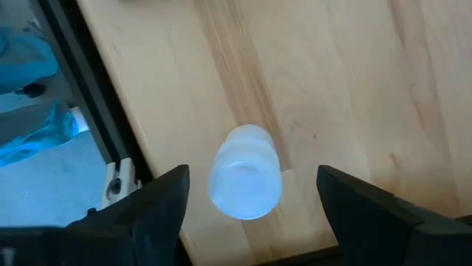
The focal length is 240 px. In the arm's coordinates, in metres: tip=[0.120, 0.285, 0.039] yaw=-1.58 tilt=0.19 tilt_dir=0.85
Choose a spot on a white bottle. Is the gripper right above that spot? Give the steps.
White bottle: at (245, 184)
Going straight down, the gripper lands at: (257, 173)
Offset right in the image ≈ -0.005 m
Offset up in the image ≈ -0.002 m
Image right, in the arm's axes = (cos(yaw), sin(yaw)) = (cos(-1.58), sin(-1.58)) = (-0.009, -1.000)
Image up, in the arm's axes = (-sin(yaw), cos(yaw)) = (1.000, -0.009)
Move = offset right × image right + offset up × image up = -0.005 × (-0.009, -1.000) + (-0.002) × (1.000, -0.009) = (-0.002, 0.005) m
New position = tip + move = (0.120, 0.285) + (-0.002, 0.005) = (0.118, 0.290) m
Length of the move = √((-0.002)² + 0.005²) = 0.005 m
Lined up (within 0.02 m)? 0.005 < 0.02, so yes
